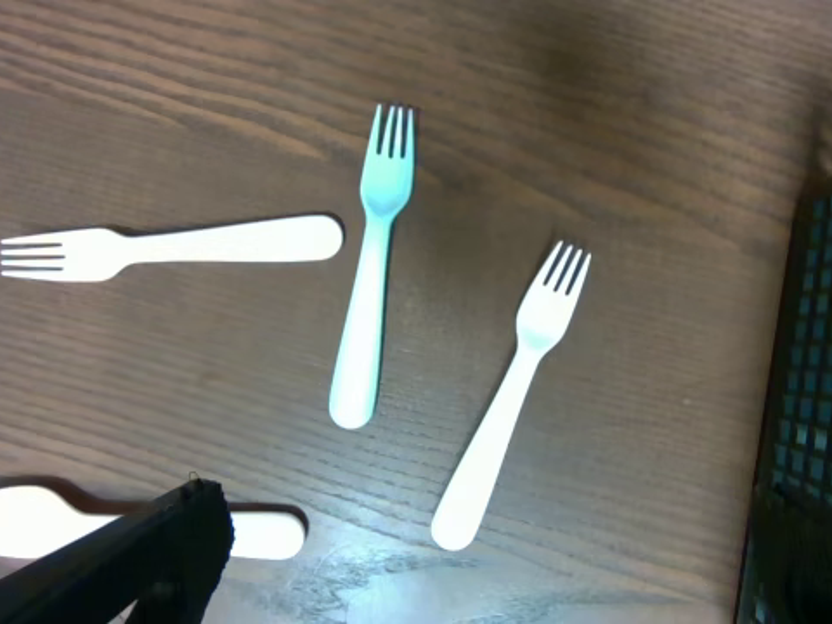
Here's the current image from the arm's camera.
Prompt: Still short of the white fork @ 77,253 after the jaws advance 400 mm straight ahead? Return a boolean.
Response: False

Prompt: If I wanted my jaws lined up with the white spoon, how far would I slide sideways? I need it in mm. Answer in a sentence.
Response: The lateral offset of the white spoon from the gripper fingertips is 223 mm left.

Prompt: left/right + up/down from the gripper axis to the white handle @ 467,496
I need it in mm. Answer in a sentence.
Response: The alignment correction needed for the white handle @ 467,496 in gripper coordinates is 9 mm left and 134 mm down.

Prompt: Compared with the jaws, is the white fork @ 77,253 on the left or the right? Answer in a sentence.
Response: Aligning the TCP with the white fork @ 77,253 requires a shift to the left.

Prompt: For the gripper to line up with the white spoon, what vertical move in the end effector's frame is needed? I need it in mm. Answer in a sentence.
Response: In the tool frame, the up-or-down offset from the tool line to the white spoon is 135 mm down.

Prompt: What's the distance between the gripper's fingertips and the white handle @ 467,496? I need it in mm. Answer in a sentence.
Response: The distance separating the white handle @ 467,496 from the fingertips is 195 mm.

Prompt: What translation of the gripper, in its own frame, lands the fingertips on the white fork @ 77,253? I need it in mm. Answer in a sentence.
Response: In the end effector's frame, the offset from the fingertips to the white fork @ 77,253 is 203 mm left, 24 mm down and 191 mm forward.

